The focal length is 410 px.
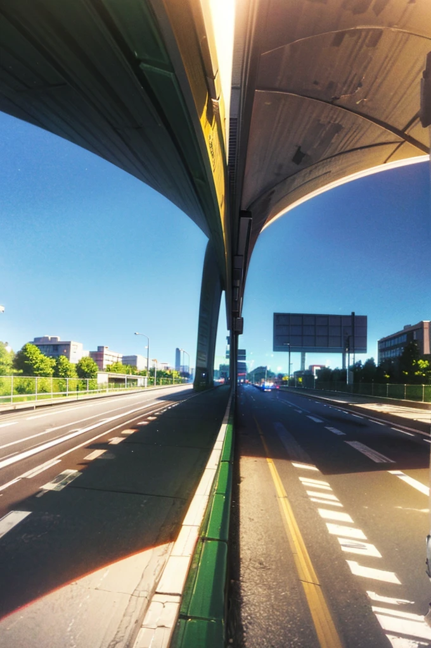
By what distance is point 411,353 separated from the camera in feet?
156

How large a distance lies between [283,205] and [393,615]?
20.6 meters

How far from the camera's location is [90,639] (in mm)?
2773

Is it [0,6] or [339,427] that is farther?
[339,427]

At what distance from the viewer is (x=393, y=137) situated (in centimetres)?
1557

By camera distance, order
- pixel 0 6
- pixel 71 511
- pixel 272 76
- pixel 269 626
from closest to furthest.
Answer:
pixel 269 626 < pixel 71 511 < pixel 0 6 < pixel 272 76

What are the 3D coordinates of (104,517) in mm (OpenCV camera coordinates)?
(-1452, 2542, 5352)

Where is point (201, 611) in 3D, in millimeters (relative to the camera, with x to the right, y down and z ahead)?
(-91, 1919, 2715)

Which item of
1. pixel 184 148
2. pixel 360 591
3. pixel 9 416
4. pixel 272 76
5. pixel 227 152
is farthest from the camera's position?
pixel 9 416

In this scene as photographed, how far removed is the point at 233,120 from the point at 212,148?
10.4 ft

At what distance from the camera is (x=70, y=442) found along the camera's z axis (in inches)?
441

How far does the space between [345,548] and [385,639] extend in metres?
1.70

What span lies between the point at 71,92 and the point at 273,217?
15.6m

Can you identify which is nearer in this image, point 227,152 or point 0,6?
point 0,6

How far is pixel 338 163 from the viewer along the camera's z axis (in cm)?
1777

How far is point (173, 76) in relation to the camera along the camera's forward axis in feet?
18.7

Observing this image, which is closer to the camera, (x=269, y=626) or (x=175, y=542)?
(x=269, y=626)

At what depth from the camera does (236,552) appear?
4391 millimetres

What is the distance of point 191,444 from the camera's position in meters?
12.2

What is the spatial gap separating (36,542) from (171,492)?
103 inches

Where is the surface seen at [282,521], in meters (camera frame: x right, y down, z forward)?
(0.88, 2.61, 5.38)

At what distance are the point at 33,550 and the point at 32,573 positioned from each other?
21.0 inches

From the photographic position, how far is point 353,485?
7266 millimetres
